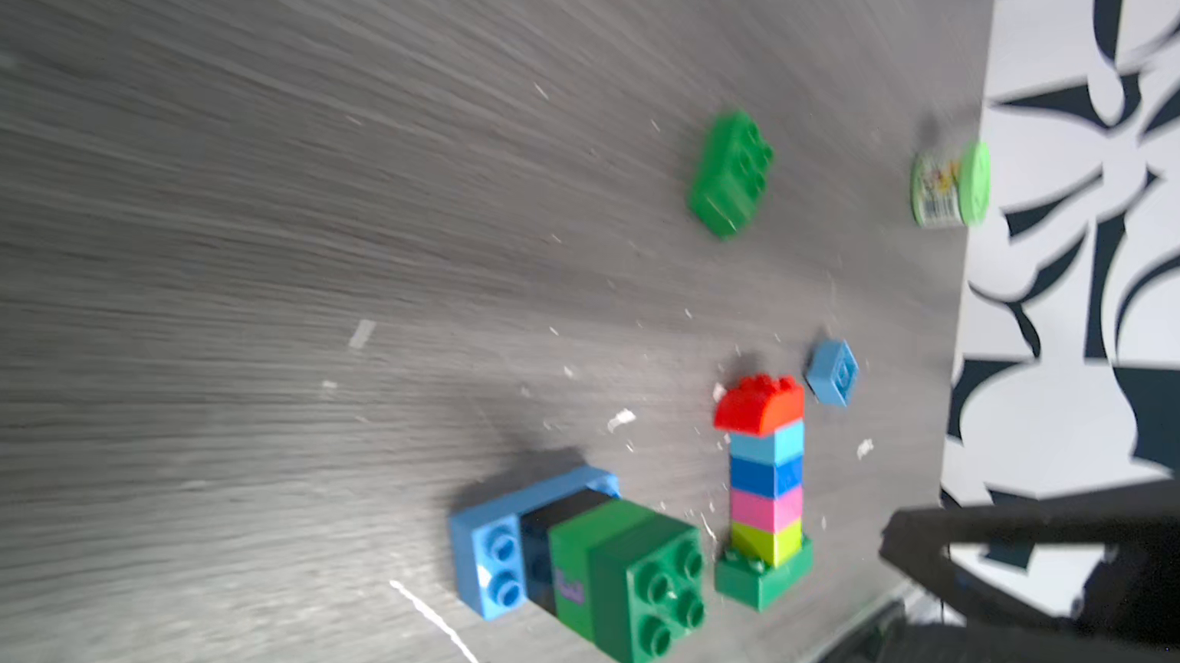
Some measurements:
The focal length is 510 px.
**Question:** Sorting the light blue brick at (772, 448) and the green brick at (726, 192) by pixel row counted from the top, largest first, which ends up first in the list: the green brick at (726, 192) or the light blue brick at (772, 448)?
**Answer:** the light blue brick

**Question:** With y growing downward, would a filter keeping objects whose y is smaller than the y of the green brick at (726, 192) keep the light blue brick at (772, 448)?
**Answer:** no

**Question:** If you swept your gaze across the photo from one side edge to the other, which edge, left or right, should you start from to reach the light blue brick at (772, 448) as late as possible?
**Answer:** left

